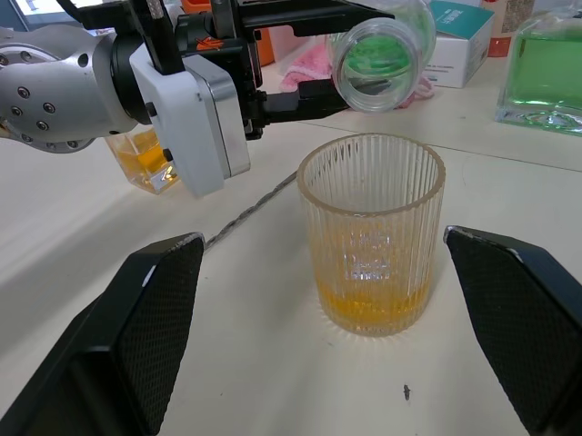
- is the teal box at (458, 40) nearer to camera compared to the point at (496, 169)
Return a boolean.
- false
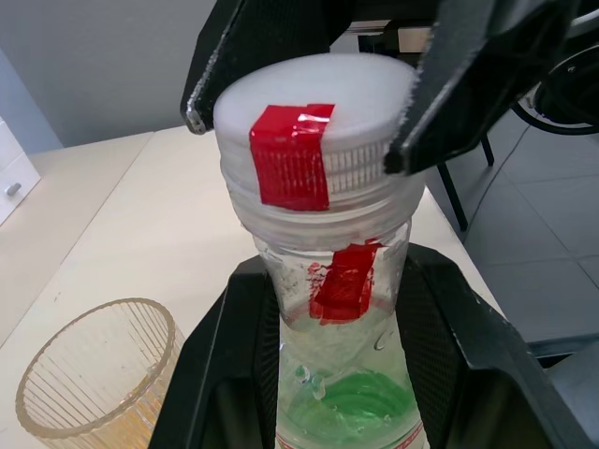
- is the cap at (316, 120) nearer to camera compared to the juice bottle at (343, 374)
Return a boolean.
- true
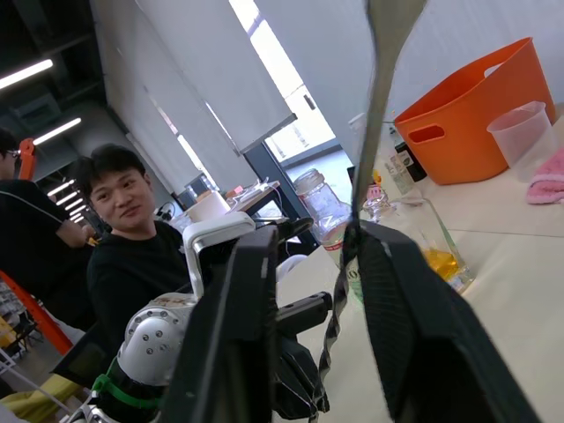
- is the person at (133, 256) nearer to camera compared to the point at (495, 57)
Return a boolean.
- false
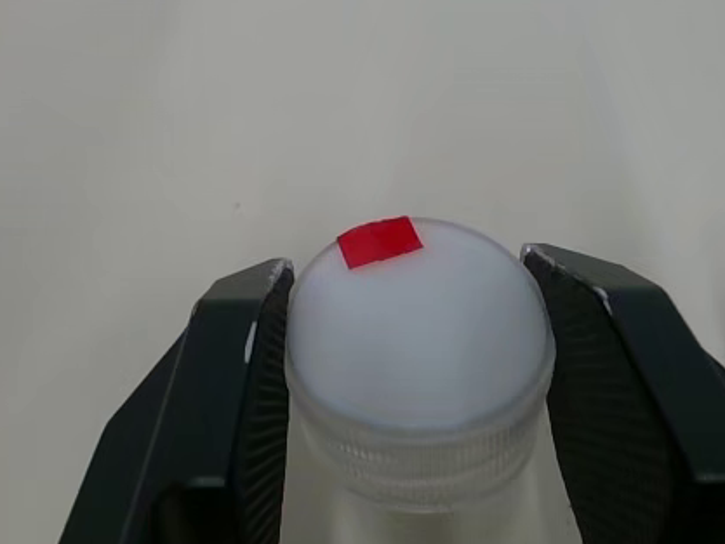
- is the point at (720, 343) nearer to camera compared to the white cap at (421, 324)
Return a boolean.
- false
